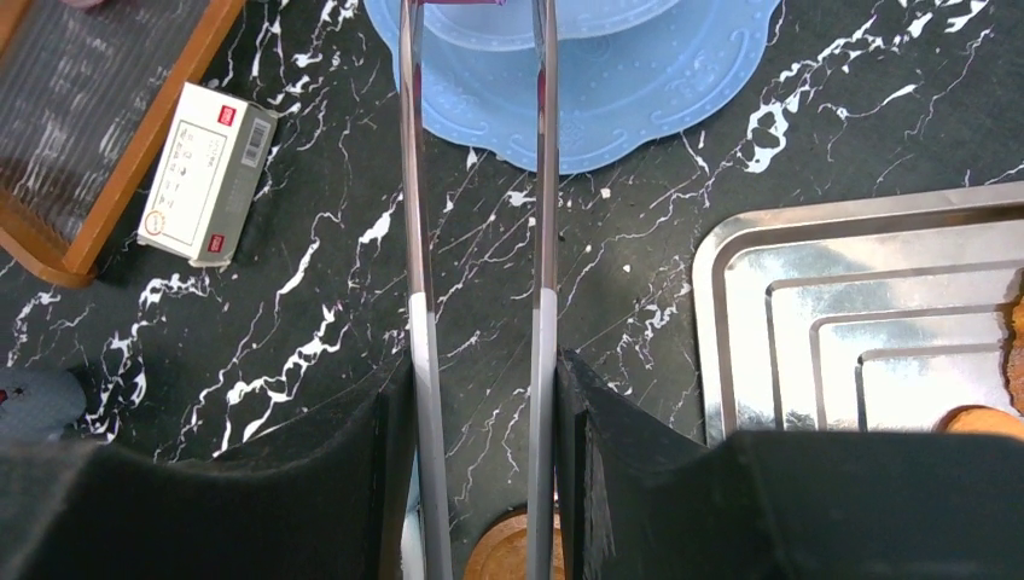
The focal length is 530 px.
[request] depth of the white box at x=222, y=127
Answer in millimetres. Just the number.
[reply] 346
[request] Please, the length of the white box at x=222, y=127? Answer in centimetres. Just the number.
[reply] 11.2
